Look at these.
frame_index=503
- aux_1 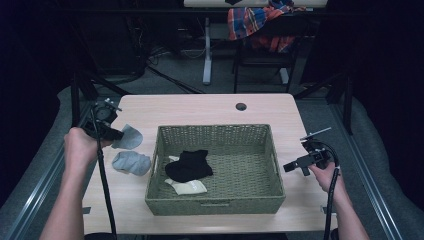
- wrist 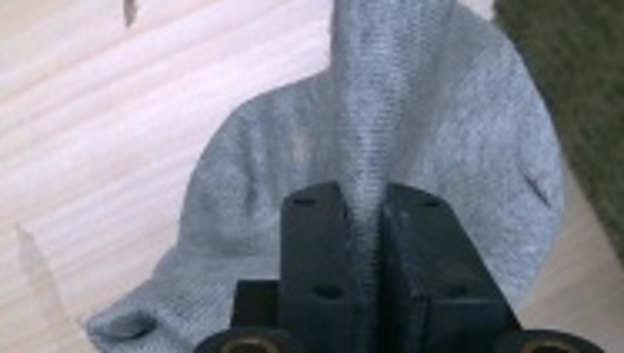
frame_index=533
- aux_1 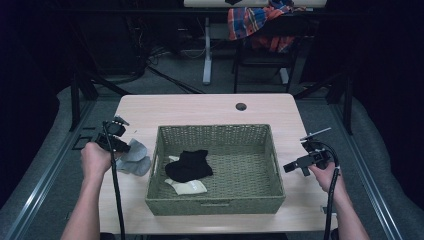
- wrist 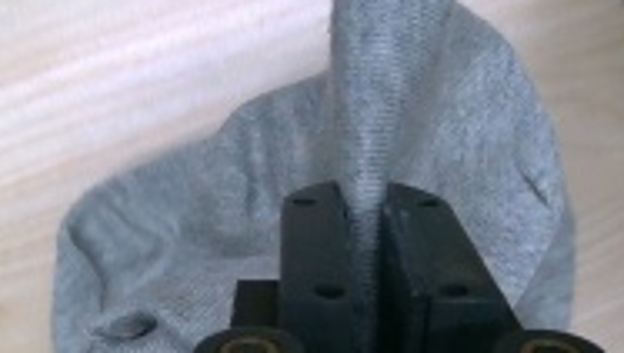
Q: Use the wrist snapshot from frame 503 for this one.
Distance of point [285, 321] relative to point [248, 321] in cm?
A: 1.1cm.
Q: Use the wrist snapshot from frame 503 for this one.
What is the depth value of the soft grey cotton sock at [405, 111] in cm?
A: 12.5cm.
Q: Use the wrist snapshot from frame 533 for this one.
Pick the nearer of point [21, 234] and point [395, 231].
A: Point [395, 231].
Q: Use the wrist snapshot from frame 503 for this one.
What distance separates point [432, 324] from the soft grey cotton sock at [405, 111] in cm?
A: 5.1cm.
